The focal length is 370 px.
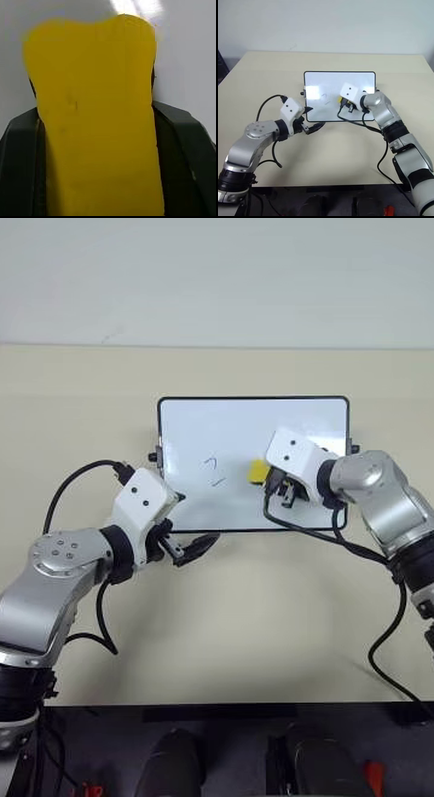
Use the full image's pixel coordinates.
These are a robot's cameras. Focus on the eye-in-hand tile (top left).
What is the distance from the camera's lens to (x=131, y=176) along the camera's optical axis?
0.265 ft

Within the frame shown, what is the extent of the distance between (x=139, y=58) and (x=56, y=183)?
0.036 m

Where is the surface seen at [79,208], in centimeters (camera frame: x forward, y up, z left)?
(7.8, -2.1, 0.6)

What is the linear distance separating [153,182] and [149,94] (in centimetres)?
2.1

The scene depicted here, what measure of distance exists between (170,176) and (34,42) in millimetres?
45

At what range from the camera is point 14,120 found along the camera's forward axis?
0.085m

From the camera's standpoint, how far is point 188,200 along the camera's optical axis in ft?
0.231

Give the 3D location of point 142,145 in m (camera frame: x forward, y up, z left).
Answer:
(0.083, -0.008, -0.007)

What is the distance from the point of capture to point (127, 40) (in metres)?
0.092

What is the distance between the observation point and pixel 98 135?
83 millimetres

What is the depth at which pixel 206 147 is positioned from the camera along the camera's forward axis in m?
0.076

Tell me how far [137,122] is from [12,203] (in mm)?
34

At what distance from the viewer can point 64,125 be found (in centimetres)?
8.3

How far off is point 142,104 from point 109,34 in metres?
0.020

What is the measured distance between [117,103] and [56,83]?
0.049 feet

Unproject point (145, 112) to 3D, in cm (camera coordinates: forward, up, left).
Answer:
(8.6, -0.1, -0.8)

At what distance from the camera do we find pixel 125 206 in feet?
0.259

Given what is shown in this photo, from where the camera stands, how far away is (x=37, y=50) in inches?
3.53
